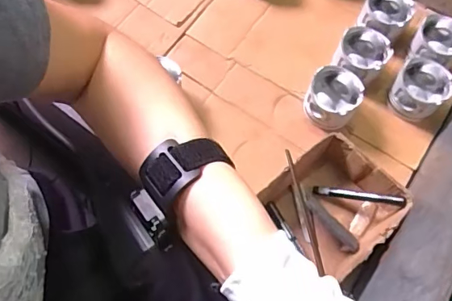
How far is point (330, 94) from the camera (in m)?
0.797
